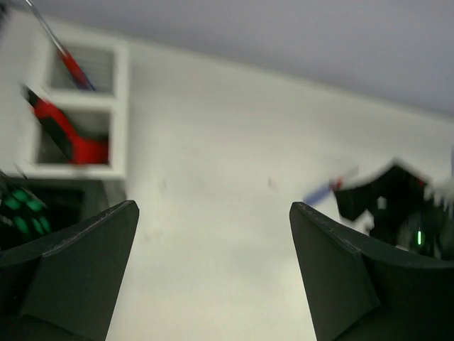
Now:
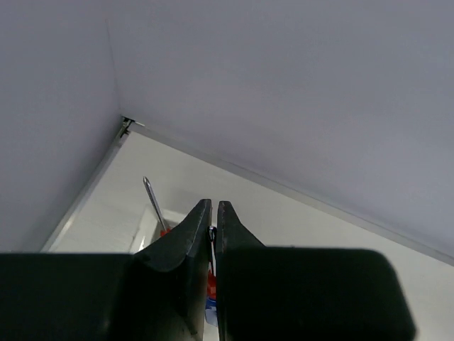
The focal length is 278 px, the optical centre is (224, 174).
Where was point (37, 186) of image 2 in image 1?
out of view
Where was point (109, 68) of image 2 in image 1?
out of view
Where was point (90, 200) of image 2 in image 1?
out of view
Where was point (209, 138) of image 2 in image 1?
out of view
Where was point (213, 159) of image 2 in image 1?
[96, 17]
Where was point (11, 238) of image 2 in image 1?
out of view
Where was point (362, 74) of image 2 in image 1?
out of view
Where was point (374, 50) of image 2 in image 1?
out of view
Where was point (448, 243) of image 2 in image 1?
[317, 54]
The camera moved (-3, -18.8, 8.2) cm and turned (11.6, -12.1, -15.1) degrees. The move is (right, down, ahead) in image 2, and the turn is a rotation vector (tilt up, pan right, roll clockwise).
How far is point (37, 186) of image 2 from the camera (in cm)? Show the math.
Match in image 1: out of view, so can't triangulate
Depth: about 35.6 cm
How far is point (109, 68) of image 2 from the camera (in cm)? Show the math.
Match in image 1: out of view, so can't triangulate
Depth: about 40.6 cm
